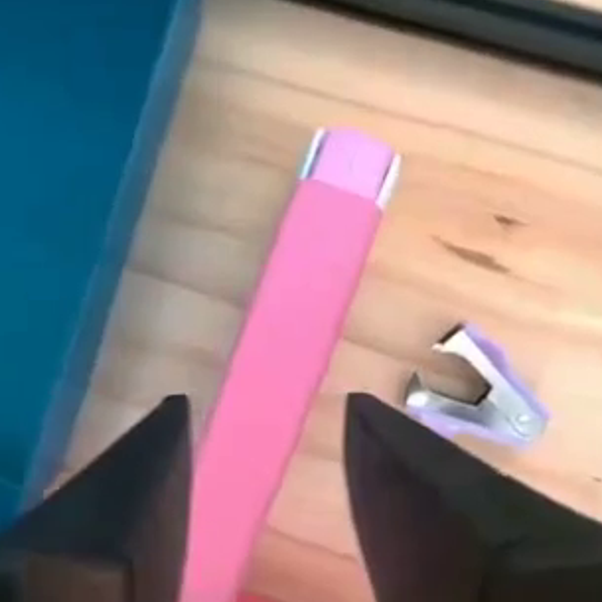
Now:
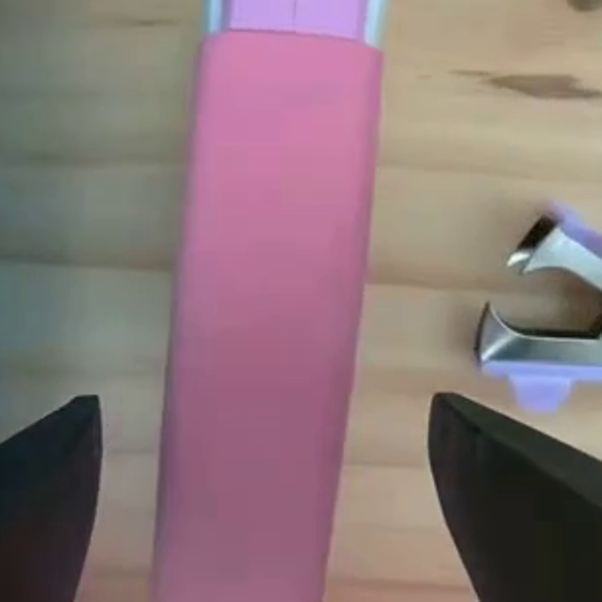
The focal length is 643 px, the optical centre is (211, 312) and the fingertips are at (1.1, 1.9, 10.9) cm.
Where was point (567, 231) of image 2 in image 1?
[467, 333]
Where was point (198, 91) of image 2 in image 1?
[287, 207]
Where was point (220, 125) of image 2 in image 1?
[297, 220]
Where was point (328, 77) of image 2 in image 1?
[353, 217]
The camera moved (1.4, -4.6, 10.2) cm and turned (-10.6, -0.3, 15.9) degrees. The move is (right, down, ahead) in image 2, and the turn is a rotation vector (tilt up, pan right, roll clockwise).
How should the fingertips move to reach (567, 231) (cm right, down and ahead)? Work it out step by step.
Same point in image 1: (467, 333)
Lens distortion: small
Without the rotation = (467, 333) rotated by (10.6, 0.3, -15.9) degrees = (456, 141)
Disparity in x = 456 − 567 = -111 px
Pixels from centre = 456 − 211 = 245 px
Depth = (focal length × move right − pixels from centre × move ahead) ÷ disparity = (643 × 1.4 − 245 × 10.2) ÷ (-111) = (900.2 − 2499) ÷ (-111) = -1598.8 ÷ (-111) = 14.4 cm
Right of the camera = (x − centre x) × depth ÷ focal length = (567 − 211) × 14.4 ÷ 643 = 8.0 cm
Down from the camera = (y − centre y) × depth ÷ focal length = (231 − 312) × 14.4 ÷ 643 = -1.8 cm
Offset = (right, down, depth) − fingertips = (8.0, -1.8, 14.4) − (1.1, 1.9, 10.9) = (6.9, -3.7, 3.5) cm
Between the fingers? no
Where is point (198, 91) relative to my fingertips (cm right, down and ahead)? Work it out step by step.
Same point in image 1: (287, 207)
Lens distortion: small
Without the rotation = (287, 207) rotated by (10.6, 0.3, -15.9) degrees = (244, 62)
Disparity in x = 244 − 198 = 46 px
Pixels from centre = 244 − 211 = 33 px
Depth = (focal length × move right − pixels from centre × move ahead) ÷ disparity = (643 × 1.4 − 33 × 10.2) ÷ 46 = (900.2 − 336.6) ÷ 46 = 563.6 ÷ 46 = 12.3 cm
Right of the camera = (x − centre x) × depth ÷ focal length = (198 − 211) × 12.3 ÷ 643 = -0.2 cm
Down from the camera = (y − centre y) × depth ÷ focal length = (91 − 312) × 12.3 ÷ 643 = -4.2 cm
Offset = (right, down, depth) − fingertips = (-0.2, -4.2, 12.3) − (1.1, 1.9, 10.9) = (-1.3, -6.1, 1.4) cm
Between the fingers? no
